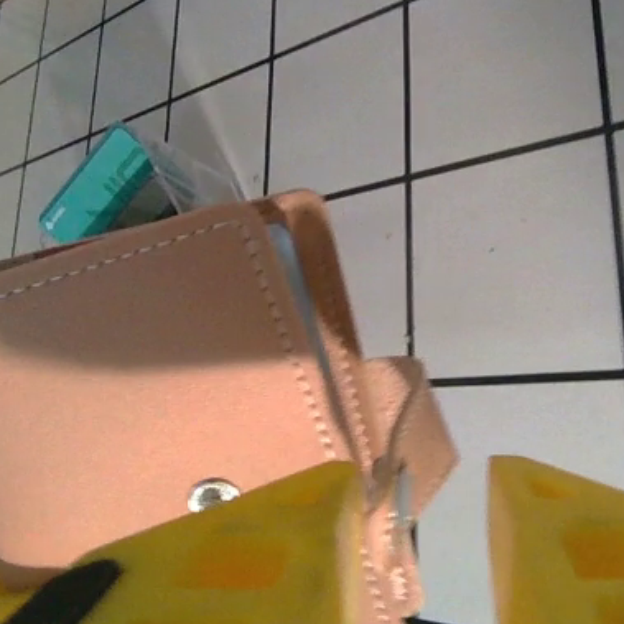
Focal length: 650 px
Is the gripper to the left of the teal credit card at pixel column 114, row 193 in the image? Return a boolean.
False
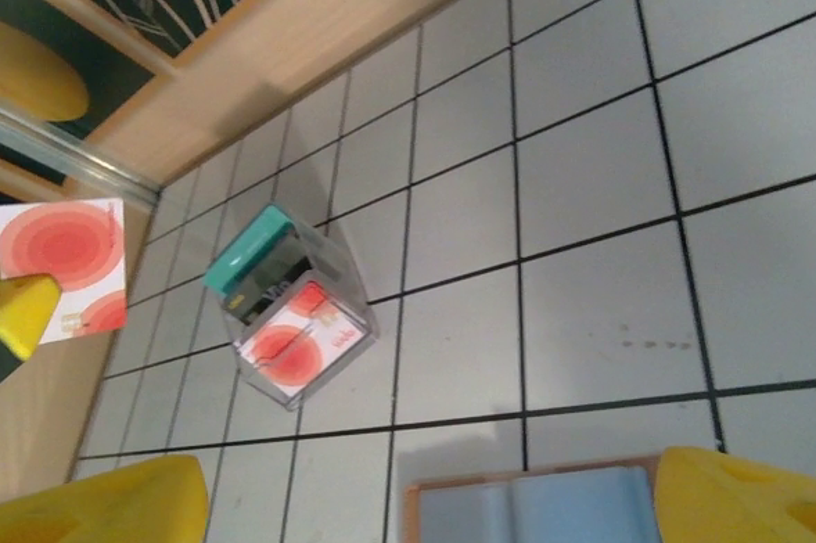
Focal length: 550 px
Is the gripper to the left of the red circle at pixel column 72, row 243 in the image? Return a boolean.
False
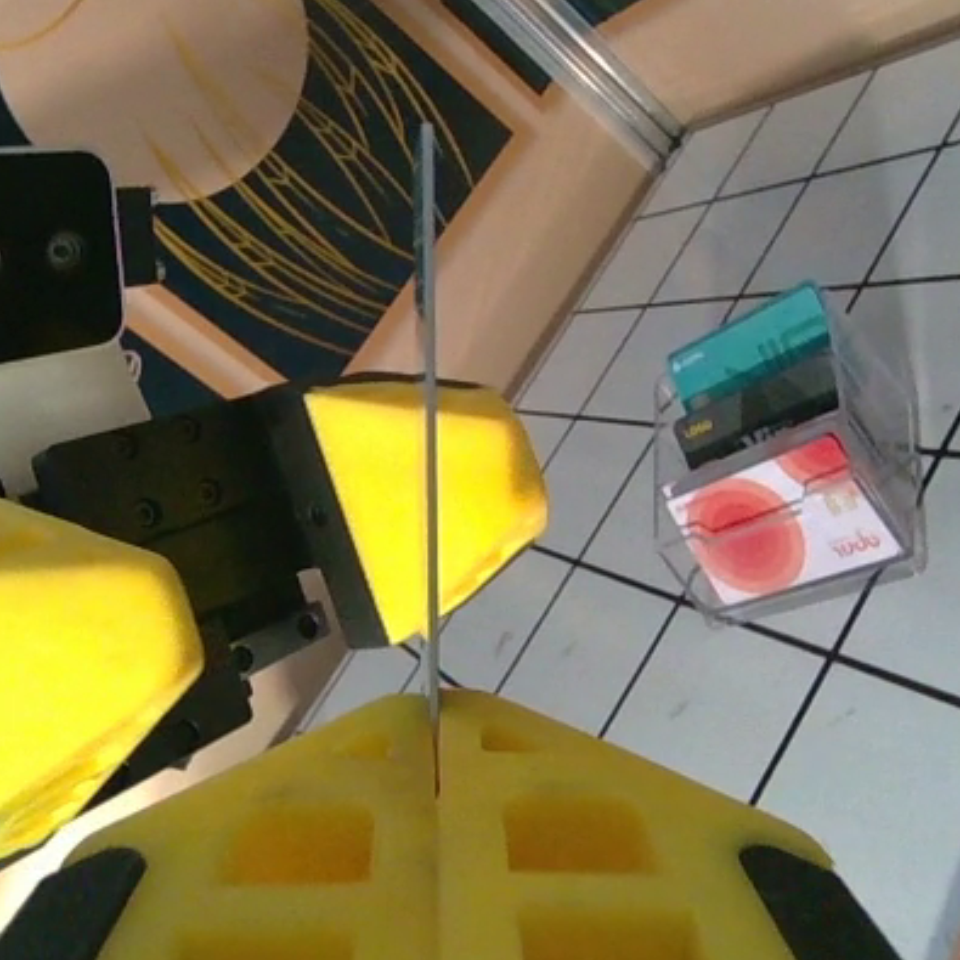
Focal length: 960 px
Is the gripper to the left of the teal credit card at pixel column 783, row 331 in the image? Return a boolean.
True
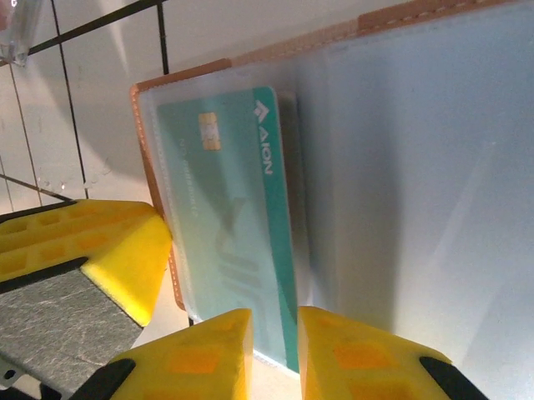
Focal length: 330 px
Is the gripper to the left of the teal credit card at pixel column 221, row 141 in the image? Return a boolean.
False
